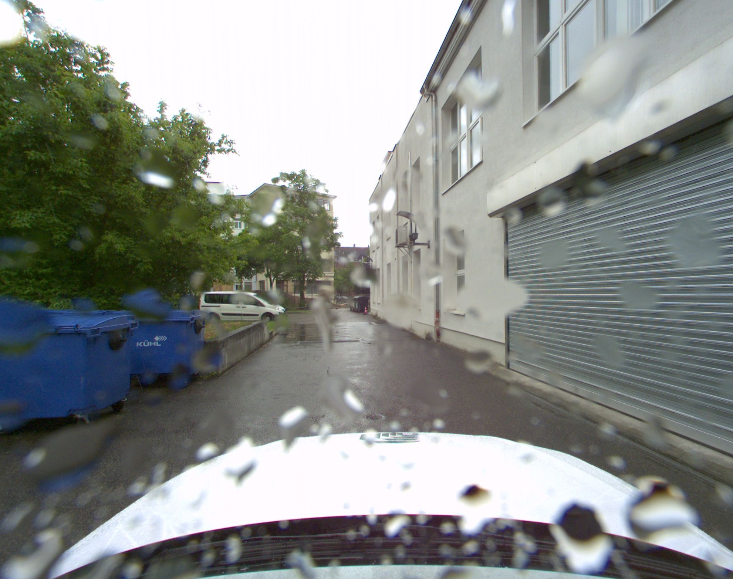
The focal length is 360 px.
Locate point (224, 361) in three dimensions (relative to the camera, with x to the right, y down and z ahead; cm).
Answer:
(-286, 146, 742)

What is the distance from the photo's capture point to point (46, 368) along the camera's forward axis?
13.9 ft

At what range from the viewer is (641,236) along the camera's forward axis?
13.8 feet

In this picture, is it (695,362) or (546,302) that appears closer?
(695,362)

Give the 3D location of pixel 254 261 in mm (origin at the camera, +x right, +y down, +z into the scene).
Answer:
(-11301, -2815, 37337)

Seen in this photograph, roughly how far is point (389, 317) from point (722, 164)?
55.7 ft

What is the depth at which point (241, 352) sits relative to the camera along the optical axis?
8.98 m

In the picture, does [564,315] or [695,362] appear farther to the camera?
[564,315]

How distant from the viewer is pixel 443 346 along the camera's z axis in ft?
35.1

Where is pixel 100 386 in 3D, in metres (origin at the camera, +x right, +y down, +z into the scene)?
(-3.19, 1.16, 4.47)

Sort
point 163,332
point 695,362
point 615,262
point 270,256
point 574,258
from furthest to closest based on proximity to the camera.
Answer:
point 270,256, point 163,332, point 574,258, point 615,262, point 695,362

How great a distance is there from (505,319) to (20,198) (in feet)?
35.9

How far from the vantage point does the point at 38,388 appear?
423cm

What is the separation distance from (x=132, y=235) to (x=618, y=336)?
1099 cm

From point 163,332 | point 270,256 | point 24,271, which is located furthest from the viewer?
point 270,256

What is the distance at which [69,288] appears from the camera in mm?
9001

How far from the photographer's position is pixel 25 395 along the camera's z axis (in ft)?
13.7

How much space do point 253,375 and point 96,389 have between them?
9.42ft

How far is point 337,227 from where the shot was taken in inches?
1617

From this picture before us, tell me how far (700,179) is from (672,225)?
514 mm

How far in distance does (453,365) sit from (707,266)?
4.90 m

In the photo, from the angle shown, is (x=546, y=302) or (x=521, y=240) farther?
(x=521, y=240)

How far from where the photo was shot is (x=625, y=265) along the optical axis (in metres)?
4.42
